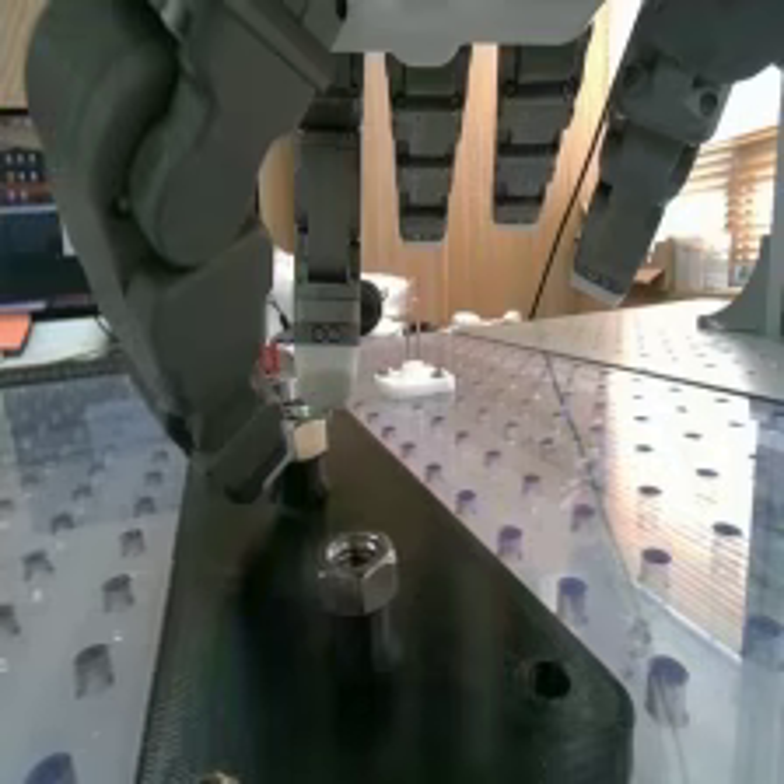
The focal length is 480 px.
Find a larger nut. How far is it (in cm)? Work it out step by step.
Position in the image: (358, 572)
Opposite edges: (358, 533), (358, 614)
Size in pixels = 614 − 533 = 81 px
True size ≈ 1.3 cm
Distance = focal length × true size ÷ size in pixels = 480 × 1.3 ÷ 81 = 7.7 cm
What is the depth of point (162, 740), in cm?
6.8
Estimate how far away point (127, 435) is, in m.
0.245
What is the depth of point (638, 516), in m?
0.133
